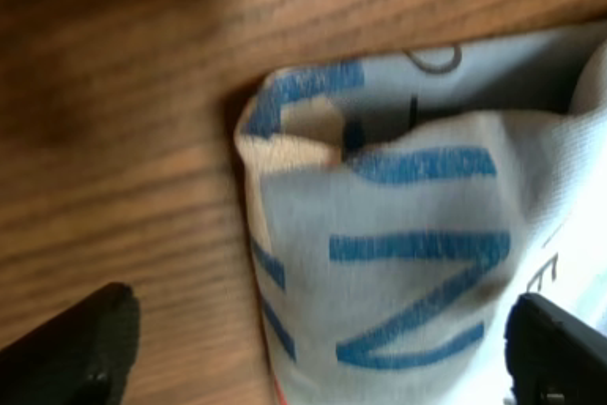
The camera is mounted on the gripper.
From the jaws, how far left or right is the cloth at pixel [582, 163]? No need to be exact. Reply in plain English.
5cm right to line up with the cloth.
